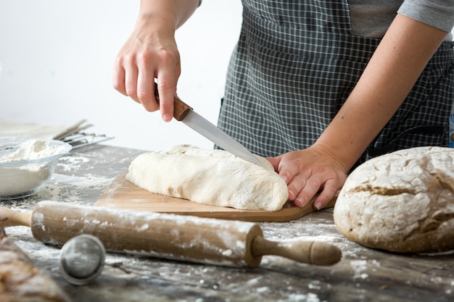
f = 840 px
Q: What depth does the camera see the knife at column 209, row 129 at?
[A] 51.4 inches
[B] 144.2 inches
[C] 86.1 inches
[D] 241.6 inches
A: A
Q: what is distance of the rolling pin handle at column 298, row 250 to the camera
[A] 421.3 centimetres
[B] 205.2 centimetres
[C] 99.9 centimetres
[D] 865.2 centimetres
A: C
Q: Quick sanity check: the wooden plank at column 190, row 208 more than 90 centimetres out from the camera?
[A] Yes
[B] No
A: A
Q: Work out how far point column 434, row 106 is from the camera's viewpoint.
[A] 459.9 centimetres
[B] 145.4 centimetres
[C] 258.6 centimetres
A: B
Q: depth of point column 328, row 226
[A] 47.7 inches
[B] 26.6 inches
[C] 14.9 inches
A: A
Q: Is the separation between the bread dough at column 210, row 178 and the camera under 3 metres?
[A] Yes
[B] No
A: A
